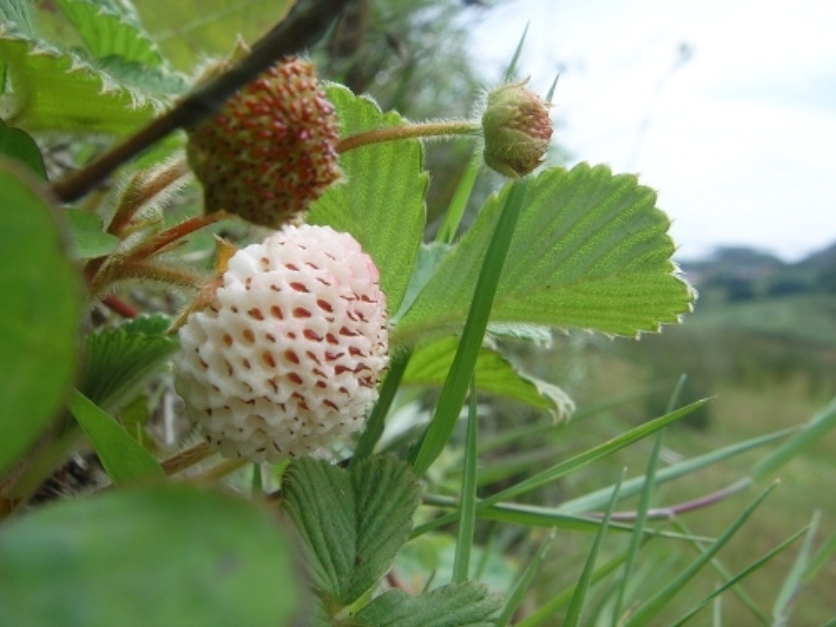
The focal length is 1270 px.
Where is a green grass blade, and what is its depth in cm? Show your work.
Pixel: (572, 462)
Edges: (412, 535), (706, 402)
Apparent span = √((706 - 412)² + (535 - 402)²) = 323 px
Actual span ≈ 3.2 cm
Distance from the camera = focal length × actual span / apparent span = 1270 × 3.2 / 323 = 12.6 cm
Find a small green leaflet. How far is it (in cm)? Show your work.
Pixel: (564, 261)
Edges: (403, 315), (671, 241)
Apparent span = √((671 - 403)² + (315 - 241)²) = 278 px
Actual span ≈ 2.8 cm
Distance from the camera = focal length × actual span / apparent span = 1270 × 2.8 / 278 = 12.8 cm
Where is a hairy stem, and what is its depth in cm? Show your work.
Pixel: (408, 132)
Edges: (336, 144), (479, 126)
Apparent span = √((479 - 336)² + (144 - 126)²) = 144 px
Actual span ≈ 1.2 cm
Distance from the camera = focal length × actual span / apparent span = 1270 × 1.2 / 144 = 10.6 cm
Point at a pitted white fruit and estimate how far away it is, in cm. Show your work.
Pixel: (286, 346)
Edges: (224, 455), (350, 236)
Apparent span = √((350 - 224)² + (455 - 236)²) = 253 px
Actual span ≈ 2.1 cm
Distance from the camera = focal length × actual span / apparent span = 1270 × 2.1 / 253 = 10.5 cm
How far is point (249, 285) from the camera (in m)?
0.11
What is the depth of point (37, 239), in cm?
6.8
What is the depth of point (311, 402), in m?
0.11
